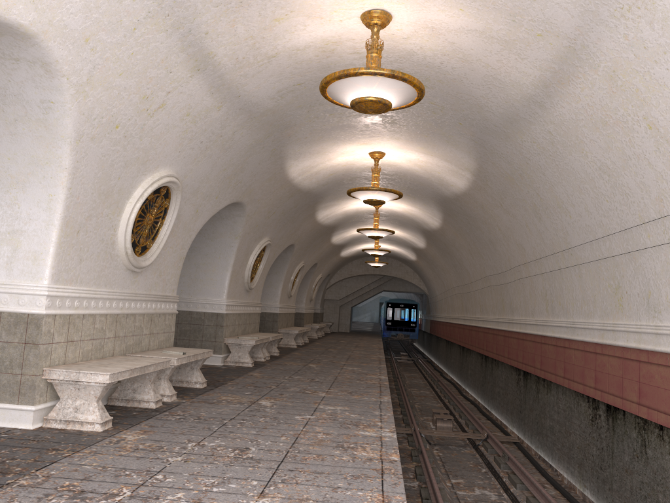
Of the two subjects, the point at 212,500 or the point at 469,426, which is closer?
the point at 212,500

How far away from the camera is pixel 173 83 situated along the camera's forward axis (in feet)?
18.1

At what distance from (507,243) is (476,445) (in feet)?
12.1

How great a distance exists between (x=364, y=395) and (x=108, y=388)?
154 inches

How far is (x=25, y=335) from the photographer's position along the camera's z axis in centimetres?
503

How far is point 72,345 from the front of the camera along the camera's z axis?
555 centimetres

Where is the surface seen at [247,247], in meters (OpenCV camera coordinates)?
(-1.75, -0.07, 11.63)

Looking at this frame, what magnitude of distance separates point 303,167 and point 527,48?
5541mm

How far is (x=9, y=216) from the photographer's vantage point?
512 centimetres

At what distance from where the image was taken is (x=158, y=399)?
629 centimetres

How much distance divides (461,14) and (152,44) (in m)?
2.75

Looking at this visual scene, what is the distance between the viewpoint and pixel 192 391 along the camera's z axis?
295 inches

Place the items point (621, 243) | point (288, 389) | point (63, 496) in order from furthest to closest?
point (288, 389), point (621, 243), point (63, 496)

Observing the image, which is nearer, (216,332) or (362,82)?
(362,82)

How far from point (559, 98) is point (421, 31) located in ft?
4.99

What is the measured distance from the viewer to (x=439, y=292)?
79.9 feet

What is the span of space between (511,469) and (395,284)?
23.2 metres

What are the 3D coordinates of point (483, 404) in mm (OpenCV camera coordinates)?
(3777, 3893, 14787)

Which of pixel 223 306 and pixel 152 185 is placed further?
pixel 223 306

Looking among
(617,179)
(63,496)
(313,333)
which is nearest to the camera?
(63,496)

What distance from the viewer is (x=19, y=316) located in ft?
16.6

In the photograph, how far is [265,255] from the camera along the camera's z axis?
1312cm

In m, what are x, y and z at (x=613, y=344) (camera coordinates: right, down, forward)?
(3.14, 1.04, 6.55)
